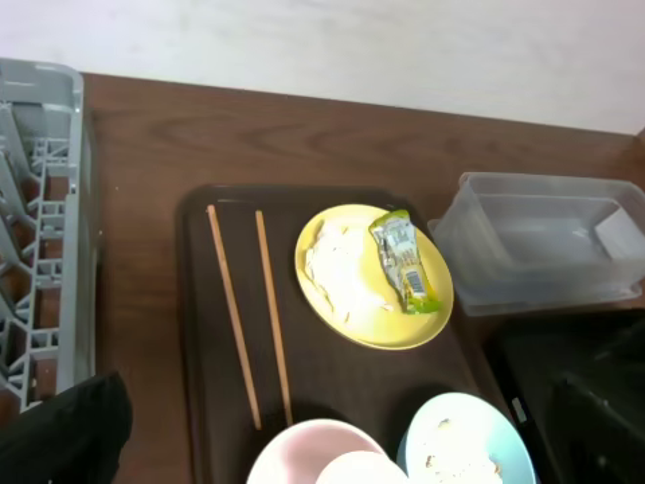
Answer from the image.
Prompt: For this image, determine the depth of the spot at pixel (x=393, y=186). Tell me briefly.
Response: The spot at pixel (x=393, y=186) is at a depth of 60.1cm.

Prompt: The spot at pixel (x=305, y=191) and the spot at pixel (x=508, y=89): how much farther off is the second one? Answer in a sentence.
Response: Relative to the camera, the spot at pixel (x=508, y=89) is deeper than the spot at pixel (x=305, y=191) by 21.1cm.

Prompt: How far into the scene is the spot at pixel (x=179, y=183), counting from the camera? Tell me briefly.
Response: The camera depth at the spot at pixel (x=179, y=183) is 49.8cm.

